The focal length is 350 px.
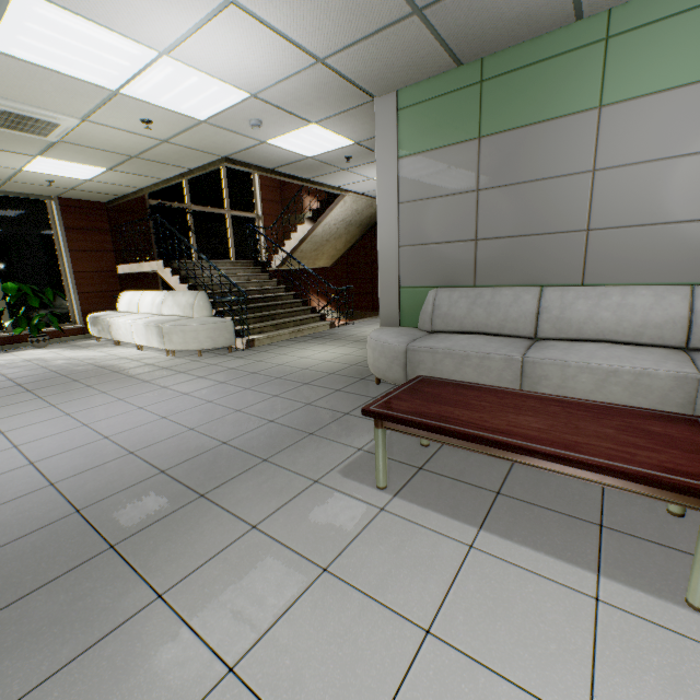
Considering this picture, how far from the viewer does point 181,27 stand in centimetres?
281

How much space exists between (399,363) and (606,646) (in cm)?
257

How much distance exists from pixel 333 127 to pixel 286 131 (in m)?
0.67

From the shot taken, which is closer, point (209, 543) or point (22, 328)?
point (209, 543)

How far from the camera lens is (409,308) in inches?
173

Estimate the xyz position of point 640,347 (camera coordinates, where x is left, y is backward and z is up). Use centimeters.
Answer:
(-238, -287, 2)

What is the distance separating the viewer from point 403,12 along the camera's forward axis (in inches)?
108

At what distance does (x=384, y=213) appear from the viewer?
4312 mm

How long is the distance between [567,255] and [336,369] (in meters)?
3.00

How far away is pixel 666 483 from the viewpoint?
1.28 m

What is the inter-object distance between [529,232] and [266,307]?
5.84 m

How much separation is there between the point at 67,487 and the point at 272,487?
1397mm

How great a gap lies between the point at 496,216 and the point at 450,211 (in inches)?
19.7

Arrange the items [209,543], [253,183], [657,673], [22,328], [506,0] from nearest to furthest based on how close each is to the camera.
[657,673]
[209,543]
[506,0]
[22,328]
[253,183]

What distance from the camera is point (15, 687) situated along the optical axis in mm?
1180

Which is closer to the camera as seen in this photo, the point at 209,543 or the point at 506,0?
the point at 209,543

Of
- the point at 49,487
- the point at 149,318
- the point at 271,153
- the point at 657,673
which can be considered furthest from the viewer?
the point at 149,318

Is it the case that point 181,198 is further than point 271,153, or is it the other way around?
point 181,198

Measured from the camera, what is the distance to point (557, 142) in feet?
10.5

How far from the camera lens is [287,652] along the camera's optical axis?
125 centimetres

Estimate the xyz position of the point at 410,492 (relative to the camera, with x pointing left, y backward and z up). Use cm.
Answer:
(-37, -212, -87)

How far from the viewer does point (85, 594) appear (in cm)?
152

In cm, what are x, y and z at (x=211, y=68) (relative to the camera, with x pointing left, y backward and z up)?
(133, -337, 271)
